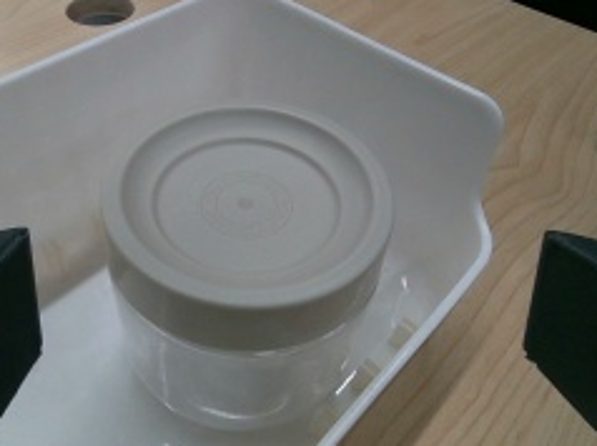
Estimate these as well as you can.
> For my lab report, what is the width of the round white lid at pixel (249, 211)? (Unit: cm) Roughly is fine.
7cm.
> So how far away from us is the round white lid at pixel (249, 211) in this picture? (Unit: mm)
147mm.
